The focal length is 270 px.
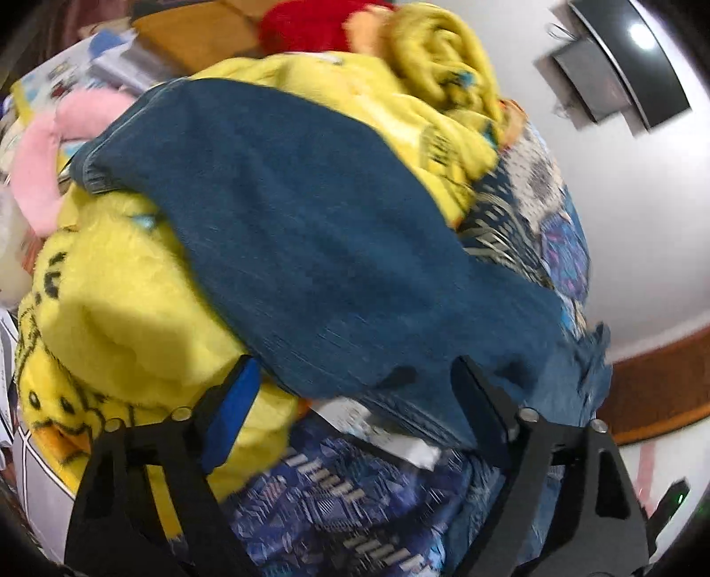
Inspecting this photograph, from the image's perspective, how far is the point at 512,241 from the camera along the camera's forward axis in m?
0.240

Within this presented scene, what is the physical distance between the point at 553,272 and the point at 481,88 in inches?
15.13

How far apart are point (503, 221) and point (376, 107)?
165 millimetres

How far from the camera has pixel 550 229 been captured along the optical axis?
1.699 feet

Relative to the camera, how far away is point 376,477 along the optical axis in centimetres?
14.2

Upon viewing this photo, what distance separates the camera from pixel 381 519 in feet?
0.391

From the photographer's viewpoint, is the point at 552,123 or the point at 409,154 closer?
the point at 409,154

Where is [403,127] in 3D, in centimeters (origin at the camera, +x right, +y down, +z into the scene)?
(4.1, -13.8, 20.6)

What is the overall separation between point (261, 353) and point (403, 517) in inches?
5.23

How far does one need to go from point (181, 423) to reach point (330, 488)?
0.394ft

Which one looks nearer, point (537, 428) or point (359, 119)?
point (537, 428)

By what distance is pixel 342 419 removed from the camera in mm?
168

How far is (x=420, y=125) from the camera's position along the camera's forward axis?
0.217 meters

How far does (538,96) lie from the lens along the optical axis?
0.853 metres

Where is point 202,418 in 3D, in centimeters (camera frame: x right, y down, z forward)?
(-4.6, 4.0, 6.5)

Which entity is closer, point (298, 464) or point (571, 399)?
point (298, 464)

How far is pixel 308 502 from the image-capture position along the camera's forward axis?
0.127m
